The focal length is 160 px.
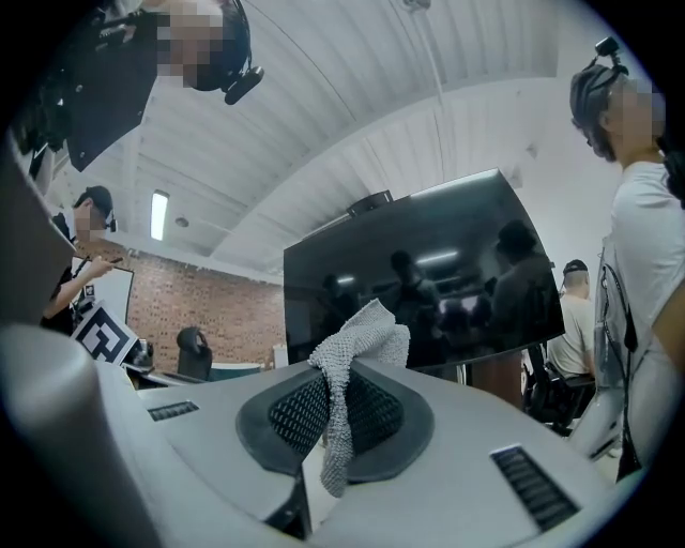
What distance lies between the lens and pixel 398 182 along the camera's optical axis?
2.12 metres

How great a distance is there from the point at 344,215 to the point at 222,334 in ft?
11.84

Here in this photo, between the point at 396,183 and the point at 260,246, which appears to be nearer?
the point at 396,183

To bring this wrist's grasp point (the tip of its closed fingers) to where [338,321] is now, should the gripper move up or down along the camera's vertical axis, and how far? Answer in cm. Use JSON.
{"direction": "down", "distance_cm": 18.2}

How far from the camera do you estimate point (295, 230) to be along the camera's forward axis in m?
3.04

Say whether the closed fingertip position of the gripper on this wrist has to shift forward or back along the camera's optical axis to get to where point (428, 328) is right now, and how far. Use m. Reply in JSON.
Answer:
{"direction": "forward", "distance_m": 0.439}

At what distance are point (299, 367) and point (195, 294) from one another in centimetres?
406.5

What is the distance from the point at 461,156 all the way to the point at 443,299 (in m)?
2.36

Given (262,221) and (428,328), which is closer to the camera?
(428,328)

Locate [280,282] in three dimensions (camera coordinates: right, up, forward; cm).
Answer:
(-186.9, -30.0, 475.6)

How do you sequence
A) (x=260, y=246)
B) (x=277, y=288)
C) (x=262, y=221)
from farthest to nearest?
(x=277, y=288)
(x=260, y=246)
(x=262, y=221)

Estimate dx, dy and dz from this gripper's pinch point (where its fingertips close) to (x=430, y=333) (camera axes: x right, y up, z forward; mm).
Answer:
(339, -176, 430)

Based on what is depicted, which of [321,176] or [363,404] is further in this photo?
[321,176]

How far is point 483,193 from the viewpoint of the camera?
50.6 cm

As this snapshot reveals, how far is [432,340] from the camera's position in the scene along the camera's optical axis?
0.53 metres

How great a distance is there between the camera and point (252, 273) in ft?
13.21

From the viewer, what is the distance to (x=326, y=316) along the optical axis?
2.583 ft

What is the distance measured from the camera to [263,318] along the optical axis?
13.071 ft

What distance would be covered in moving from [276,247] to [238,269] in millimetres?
1286

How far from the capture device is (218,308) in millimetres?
3071

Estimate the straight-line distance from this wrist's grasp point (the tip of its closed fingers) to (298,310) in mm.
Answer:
842

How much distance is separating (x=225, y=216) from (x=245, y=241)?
77.2 cm

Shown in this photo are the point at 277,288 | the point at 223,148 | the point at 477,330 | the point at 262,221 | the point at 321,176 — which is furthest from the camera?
the point at 277,288

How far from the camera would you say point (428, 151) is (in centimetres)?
160.2

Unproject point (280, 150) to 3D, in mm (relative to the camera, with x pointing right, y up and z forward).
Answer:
(-698, 1398, 1524)

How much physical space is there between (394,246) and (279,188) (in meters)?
1.84

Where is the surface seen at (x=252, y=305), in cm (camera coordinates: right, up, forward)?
(-231.5, -86.0, 379.8)
